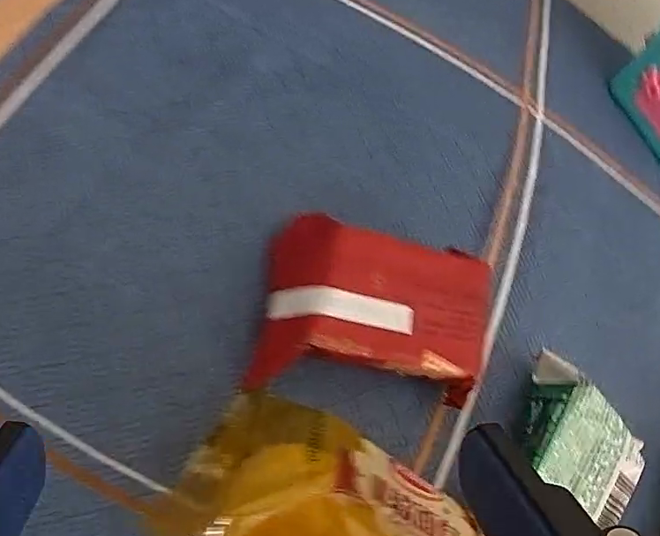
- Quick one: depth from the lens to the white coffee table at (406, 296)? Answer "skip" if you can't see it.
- skip
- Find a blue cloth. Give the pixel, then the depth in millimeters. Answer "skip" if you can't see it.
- (93, 97), 182 millimeters
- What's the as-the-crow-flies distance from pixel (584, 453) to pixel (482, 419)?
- 41 millimeters.
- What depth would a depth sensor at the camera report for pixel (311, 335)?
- 154 millimeters.
